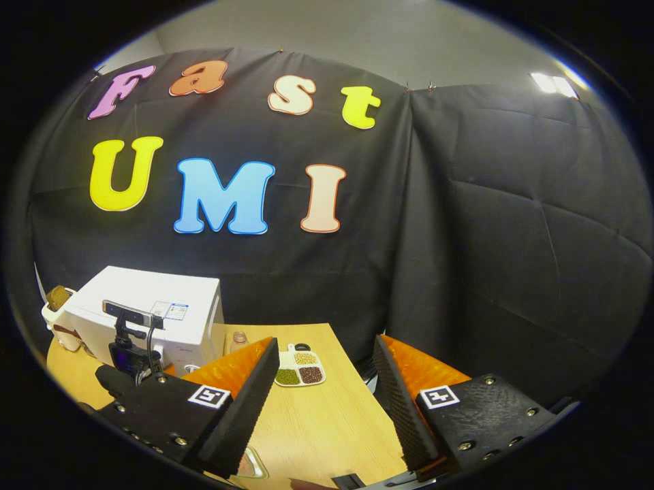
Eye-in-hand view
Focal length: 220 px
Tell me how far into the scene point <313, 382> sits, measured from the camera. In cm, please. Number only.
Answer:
49
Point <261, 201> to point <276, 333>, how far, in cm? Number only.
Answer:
53
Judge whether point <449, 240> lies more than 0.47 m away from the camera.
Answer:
yep
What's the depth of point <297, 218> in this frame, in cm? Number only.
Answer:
79
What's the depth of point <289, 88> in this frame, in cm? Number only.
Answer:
65
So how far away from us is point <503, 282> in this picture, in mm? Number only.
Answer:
503
